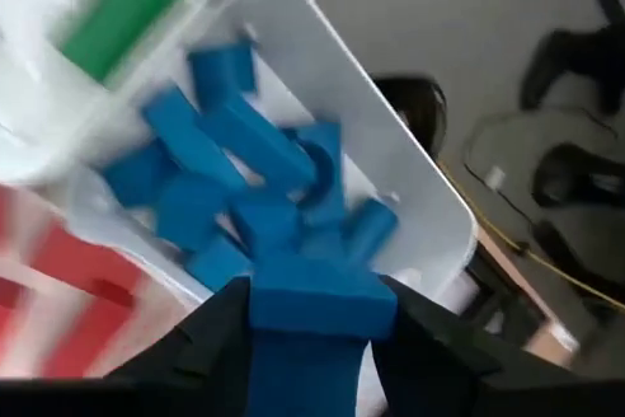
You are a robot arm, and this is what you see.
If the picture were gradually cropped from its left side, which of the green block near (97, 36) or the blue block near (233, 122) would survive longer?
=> the blue block
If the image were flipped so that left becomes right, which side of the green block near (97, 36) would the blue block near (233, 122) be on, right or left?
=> left
